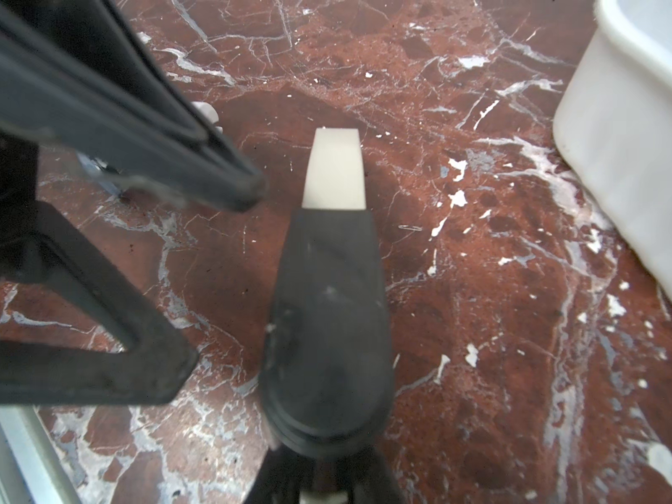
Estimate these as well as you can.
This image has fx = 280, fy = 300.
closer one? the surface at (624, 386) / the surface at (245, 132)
the surface at (624, 386)
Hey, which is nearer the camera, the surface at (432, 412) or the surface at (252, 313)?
the surface at (432, 412)
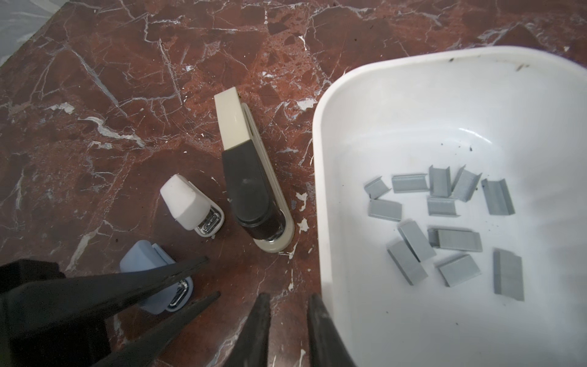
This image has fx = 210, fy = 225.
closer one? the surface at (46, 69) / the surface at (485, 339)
the surface at (485, 339)
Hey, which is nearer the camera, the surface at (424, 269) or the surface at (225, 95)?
the surface at (424, 269)
